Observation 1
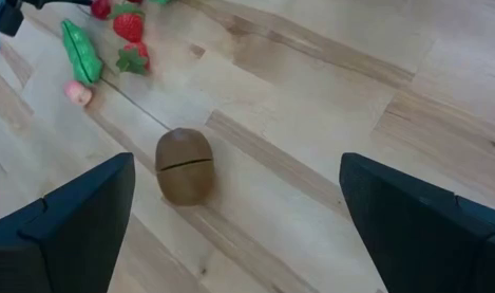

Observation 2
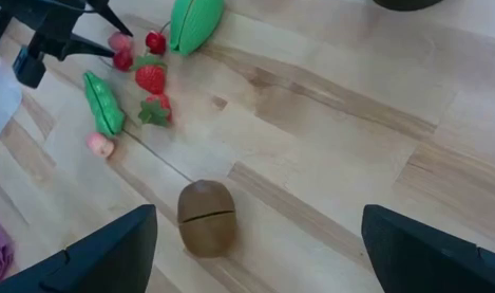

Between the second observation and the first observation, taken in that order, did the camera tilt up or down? down
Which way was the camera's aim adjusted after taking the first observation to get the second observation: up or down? up
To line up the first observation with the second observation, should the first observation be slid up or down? down
